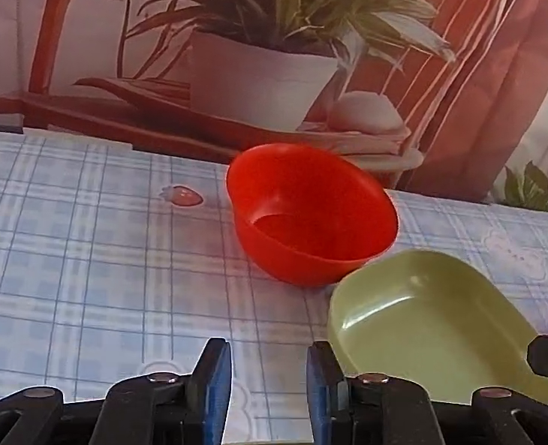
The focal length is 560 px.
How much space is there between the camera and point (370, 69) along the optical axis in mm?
501

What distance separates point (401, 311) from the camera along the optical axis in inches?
13.62

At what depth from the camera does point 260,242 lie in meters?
0.319

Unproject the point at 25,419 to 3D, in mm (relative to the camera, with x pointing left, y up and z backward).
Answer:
(39, -31, -79)

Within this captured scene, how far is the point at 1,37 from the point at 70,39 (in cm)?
6.1

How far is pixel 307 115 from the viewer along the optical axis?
0.520 m

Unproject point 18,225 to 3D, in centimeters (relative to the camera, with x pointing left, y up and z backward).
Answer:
(15.7, -0.2, -32.0)

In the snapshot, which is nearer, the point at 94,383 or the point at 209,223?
the point at 94,383

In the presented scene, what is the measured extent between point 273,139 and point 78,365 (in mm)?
319

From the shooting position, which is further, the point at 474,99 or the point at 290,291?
the point at 474,99

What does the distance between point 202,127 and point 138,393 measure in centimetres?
44.0

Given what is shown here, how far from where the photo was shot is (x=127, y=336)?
287 millimetres

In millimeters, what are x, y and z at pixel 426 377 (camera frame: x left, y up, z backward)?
(-91, -92, -318)

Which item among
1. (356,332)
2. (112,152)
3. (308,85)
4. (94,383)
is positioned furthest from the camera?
(308,85)

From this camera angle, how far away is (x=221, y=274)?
0.339m

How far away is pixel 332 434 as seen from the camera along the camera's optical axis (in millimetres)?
95

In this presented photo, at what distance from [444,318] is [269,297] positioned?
4.59 inches

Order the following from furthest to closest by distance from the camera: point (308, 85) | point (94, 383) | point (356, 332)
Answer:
point (308, 85) → point (356, 332) → point (94, 383)

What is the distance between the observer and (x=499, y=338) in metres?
0.341

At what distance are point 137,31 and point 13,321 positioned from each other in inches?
10.55

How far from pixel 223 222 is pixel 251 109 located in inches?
6.47

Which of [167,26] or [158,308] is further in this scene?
[167,26]

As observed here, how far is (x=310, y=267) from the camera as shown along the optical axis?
318 millimetres
